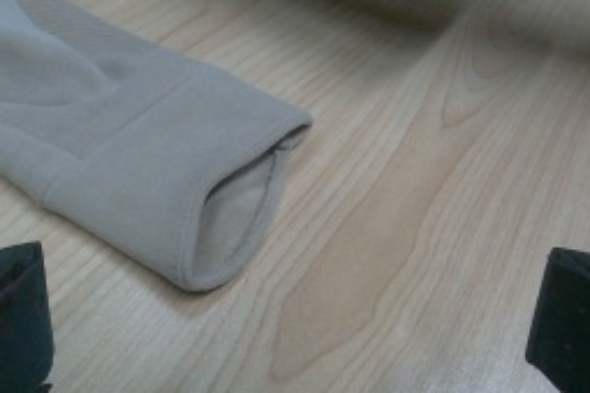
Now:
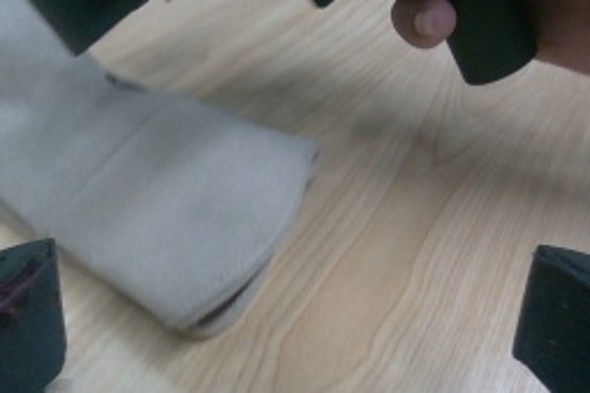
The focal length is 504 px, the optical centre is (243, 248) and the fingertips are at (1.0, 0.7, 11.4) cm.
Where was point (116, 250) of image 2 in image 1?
[113, 215]
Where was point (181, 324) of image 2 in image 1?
[181, 280]
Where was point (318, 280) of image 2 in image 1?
[322, 240]
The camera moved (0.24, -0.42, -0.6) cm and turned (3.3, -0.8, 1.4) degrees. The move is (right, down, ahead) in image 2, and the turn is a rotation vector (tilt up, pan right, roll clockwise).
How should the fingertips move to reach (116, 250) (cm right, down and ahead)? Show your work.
Same point in image 1: (113, 215)
Lens distortion: small
Without the rotation = (113, 215) rotated by (-3.3, 0.8, -1.4) degrees = (120, 247)
Parallax in x = 120 - 116 = 4 px, too small to triangulate
Depth ≈ 15.8 cm
Right of the camera = (x - centre x) * depth / focal length = (116 - 243) * 15.8 / 504 = -4.0 cm
Down from the camera = (y - centre y) * depth / focal length = (250 - 248) * 15.8 / 504 = 0.1 cm
Offset = (right, down, depth) - fingertips = (-4.0, 0.1, 15.8) - (1.0, 0.7, 11.4) = (-5.0, -0.6, 4.4) cm
If I closed now, would that point be between the fingertips? no
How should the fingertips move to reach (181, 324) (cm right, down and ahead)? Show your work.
Same point in image 1: (181, 280)
Lens distortion: small
Without the rotation = (181, 280) rotated by (-3.3, 0.8, -1.4) degrees = (189, 311)
Parallax in y = 311 - 324 = -13 px
Pixels from centre = 311 - 248 = 63 px
Depth = (focal length * move down - pixels from centre * move ahead) / parallax = (504 * (-0.42) - 63 * (-0.6)) / (-13) = (-211.68 - (-37.8)) / (-13) = -173.88 / (-13) = 13.4 cm
Right of the camera = (x - centre x) * depth / focal length = (181 - 243) * 13.4 / 504 = -1.6 cm
Down from the camera = (y - centre y) * depth / focal length = (324 - 248) * 13.4 / 504 = 2.0 cm
Offset = (right, down, depth) - fingertips = (-1.6, 2.0, 13.4) - (1.0, 0.7, 11.4) = (-2.6, 1.3, 2.0) cm
If I closed now, would that point be between the fingertips? no
